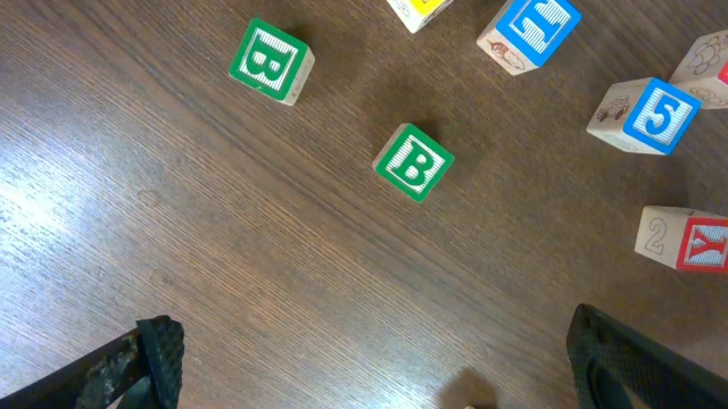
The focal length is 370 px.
From the wrist camera view, is the pale block at [684, 233] on the gripper's left side? Return JSON.

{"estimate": false}

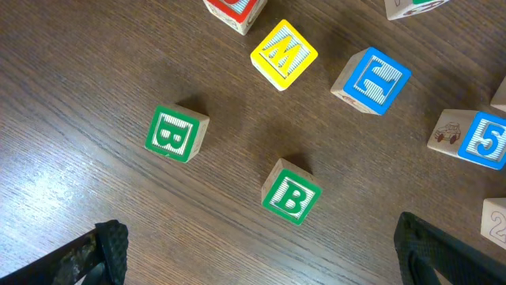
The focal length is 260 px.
From the wrist camera view, is the blue block at [482, 150] on the gripper's left side? Return JSON.

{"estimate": false}

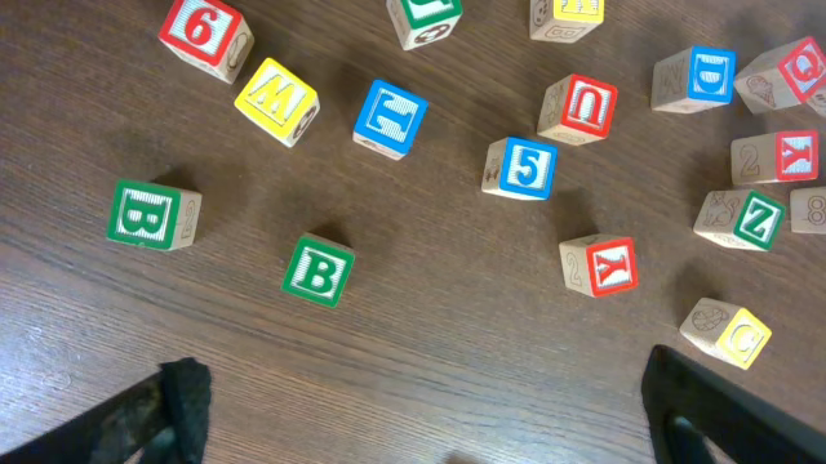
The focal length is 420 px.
From the wrist camera view, is the yellow block at [274, 102] on the gripper's left side? Return JSON.

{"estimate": true}

